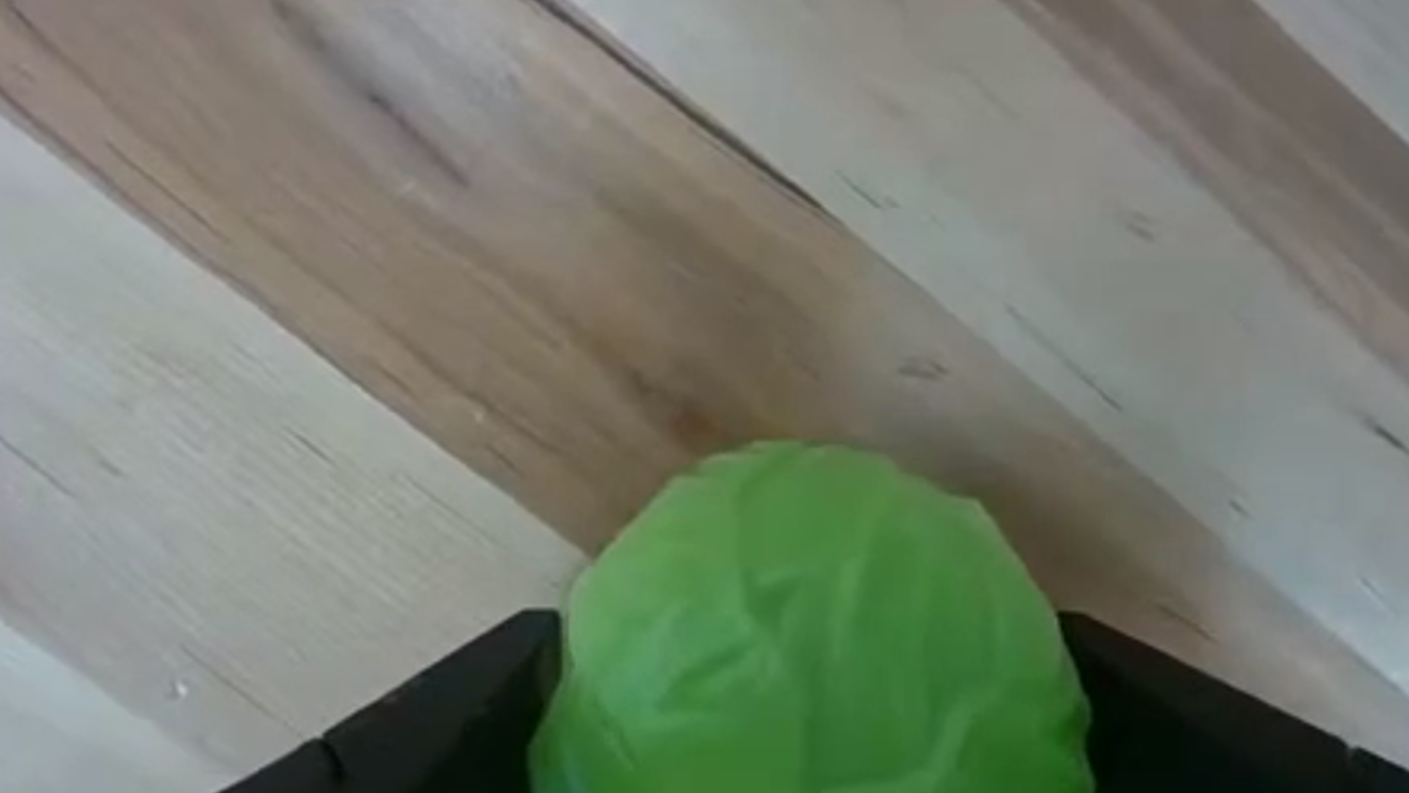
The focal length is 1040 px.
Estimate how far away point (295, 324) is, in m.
0.103
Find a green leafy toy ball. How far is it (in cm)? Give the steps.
Position in the image: (809, 740)
Edge pixels: (531, 746), (1087, 746)
Size in the image = 1087 - 531 = 556 px
Actual size ≈ 4.6 cm
Distance = focal length × actual size / size in the image = 1040 × 4.6 / 556 = 8.6 cm
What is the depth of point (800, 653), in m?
0.081
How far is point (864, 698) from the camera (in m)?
0.081
